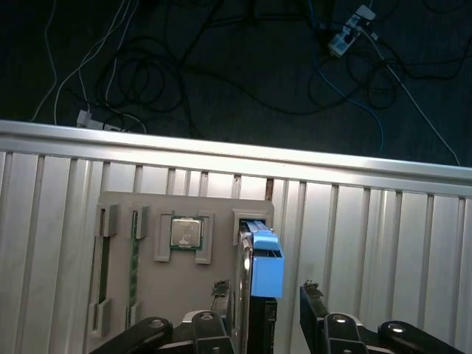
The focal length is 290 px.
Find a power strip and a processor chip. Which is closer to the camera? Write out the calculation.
Power strip: pixel (343, 40), depth ≈ 118.1 cm
Processor chip: pixel (186, 234), depth ≈ 33.0 cm
Compare the depths: 33.0 < 118.1
Closer: processor chip
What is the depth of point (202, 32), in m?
1.20
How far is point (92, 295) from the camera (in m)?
0.34
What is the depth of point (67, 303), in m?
0.34
